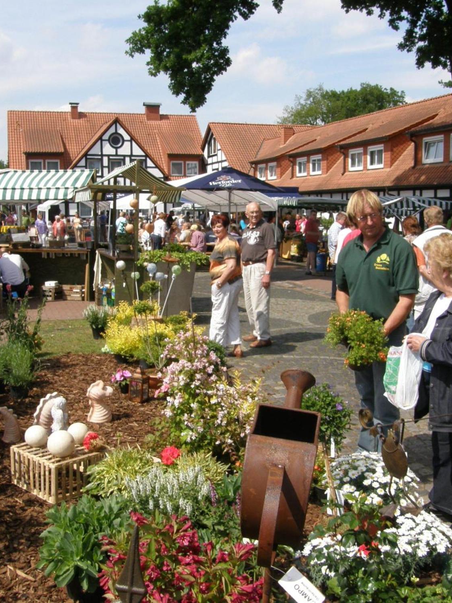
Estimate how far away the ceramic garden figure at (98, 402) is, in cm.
573.8
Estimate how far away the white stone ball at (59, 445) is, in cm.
440.6
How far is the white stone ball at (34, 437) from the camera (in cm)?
460.9
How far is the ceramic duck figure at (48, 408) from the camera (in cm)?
515.2
